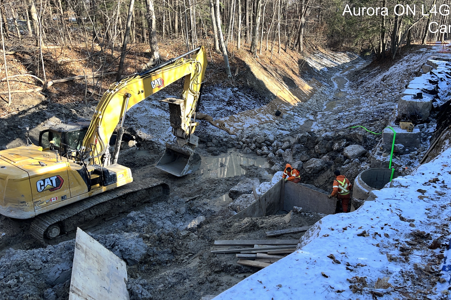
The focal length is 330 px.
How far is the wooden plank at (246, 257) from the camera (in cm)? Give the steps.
Edges: (236, 256), (256, 257)
Physical size ≈ 36.8 cm
Size in the image = √((256 - 236)² + (257 - 256)²) = 20 px
Depth = focal length × physical size / size in the image = 330 × 36.8 / 20 = 607.2 cm
